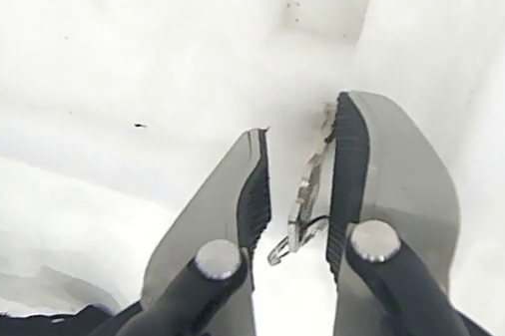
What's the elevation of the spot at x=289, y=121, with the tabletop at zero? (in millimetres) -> 34
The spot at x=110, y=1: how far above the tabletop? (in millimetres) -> 33
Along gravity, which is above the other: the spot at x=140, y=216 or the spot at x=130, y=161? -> spot at x=130, y=161
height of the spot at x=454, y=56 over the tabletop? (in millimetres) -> 36
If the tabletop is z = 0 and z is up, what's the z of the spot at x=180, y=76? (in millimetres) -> 33
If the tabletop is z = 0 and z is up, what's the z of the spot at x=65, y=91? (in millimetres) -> 35
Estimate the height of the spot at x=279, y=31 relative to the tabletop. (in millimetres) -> 31
